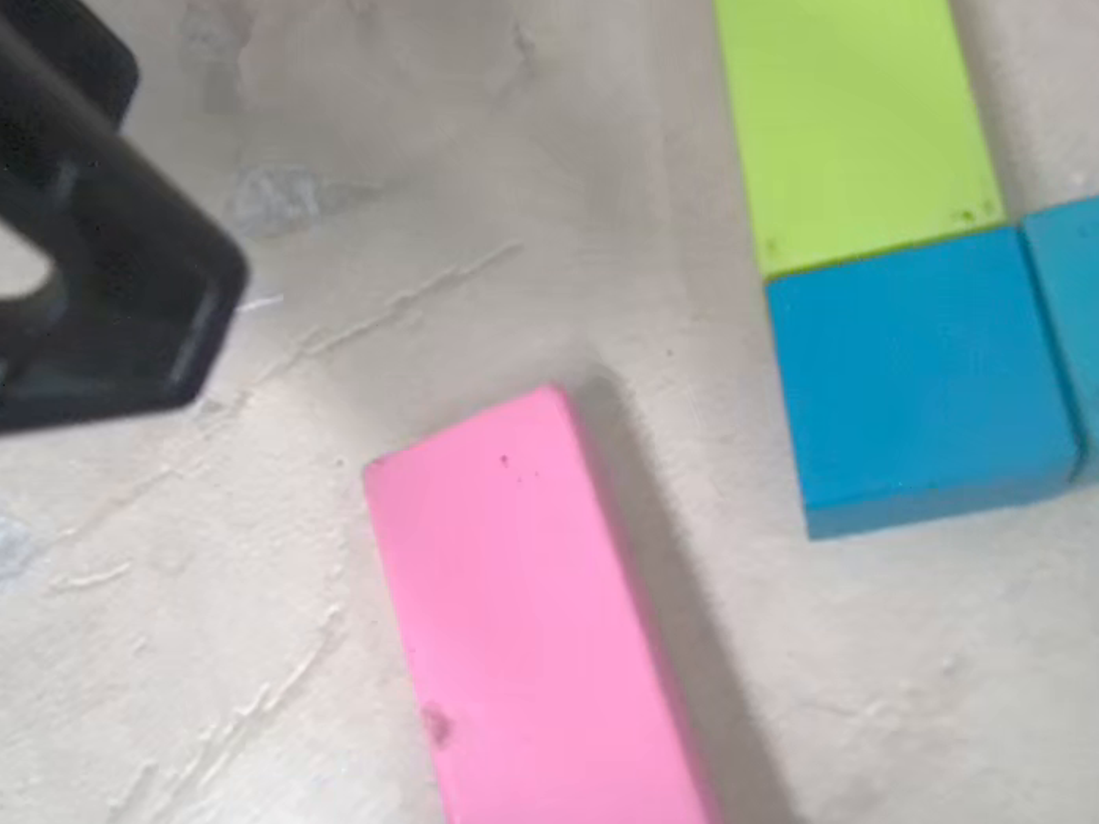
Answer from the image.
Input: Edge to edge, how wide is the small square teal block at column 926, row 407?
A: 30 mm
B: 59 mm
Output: A: 30 mm
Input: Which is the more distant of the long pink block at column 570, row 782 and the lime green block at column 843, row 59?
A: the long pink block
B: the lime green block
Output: B: the lime green block
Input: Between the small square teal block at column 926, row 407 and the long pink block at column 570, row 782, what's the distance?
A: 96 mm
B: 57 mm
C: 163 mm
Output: B: 57 mm
